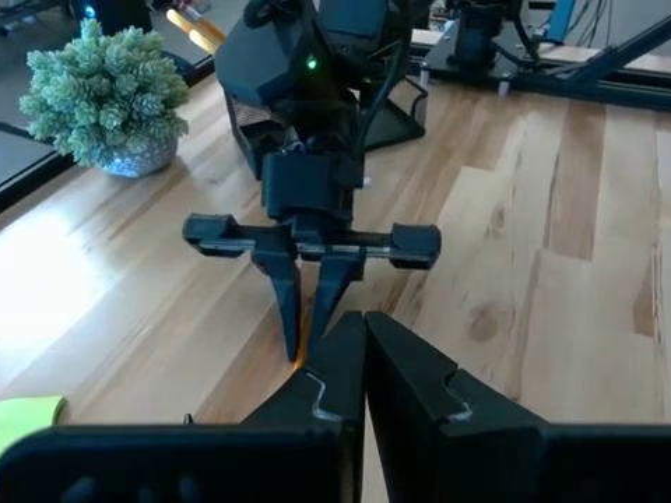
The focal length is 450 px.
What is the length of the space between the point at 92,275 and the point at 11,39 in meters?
3.931

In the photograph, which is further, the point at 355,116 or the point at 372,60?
the point at 355,116

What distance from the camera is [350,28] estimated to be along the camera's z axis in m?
0.279

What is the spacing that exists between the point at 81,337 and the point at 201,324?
0.092 m

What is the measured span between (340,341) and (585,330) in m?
0.307

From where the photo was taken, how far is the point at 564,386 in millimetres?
299

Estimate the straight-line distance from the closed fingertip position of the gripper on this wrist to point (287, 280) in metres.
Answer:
0.206

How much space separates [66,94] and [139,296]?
0.189 metres

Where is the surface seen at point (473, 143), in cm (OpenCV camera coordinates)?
(15.8, -12.4, 52.1)

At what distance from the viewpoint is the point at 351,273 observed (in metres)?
0.307

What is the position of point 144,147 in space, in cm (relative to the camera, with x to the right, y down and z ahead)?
(-18.9, -10.3, 44.5)

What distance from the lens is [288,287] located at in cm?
31.1

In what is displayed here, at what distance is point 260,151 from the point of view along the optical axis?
47.5cm

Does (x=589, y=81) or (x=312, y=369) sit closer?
(x=312, y=369)

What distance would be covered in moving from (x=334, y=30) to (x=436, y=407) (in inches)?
10.77

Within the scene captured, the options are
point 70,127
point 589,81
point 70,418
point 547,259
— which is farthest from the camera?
point 589,81

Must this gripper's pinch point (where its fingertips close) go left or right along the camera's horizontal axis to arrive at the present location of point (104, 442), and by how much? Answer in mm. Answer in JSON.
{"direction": "left", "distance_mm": 26}

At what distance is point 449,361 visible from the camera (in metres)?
0.078

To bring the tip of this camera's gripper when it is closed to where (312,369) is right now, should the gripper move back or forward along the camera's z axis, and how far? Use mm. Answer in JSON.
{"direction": "back", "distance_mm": 37}

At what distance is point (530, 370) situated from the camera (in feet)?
1.013

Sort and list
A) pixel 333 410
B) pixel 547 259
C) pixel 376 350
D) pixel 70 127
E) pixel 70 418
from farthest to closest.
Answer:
pixel 70 127 → pixel 547 259 → pixel 70 418 → pixel 376 350 → pixel 333 410

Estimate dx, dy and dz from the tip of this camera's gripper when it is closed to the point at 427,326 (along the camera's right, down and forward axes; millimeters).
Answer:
(59, 36, 229)

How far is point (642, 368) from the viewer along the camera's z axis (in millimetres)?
306

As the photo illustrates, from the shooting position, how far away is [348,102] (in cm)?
28.9

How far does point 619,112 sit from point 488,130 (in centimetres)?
17.4

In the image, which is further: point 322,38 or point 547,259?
point 547,259

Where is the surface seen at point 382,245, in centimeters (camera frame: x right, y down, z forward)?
(3.2, -0.4, 30.7)
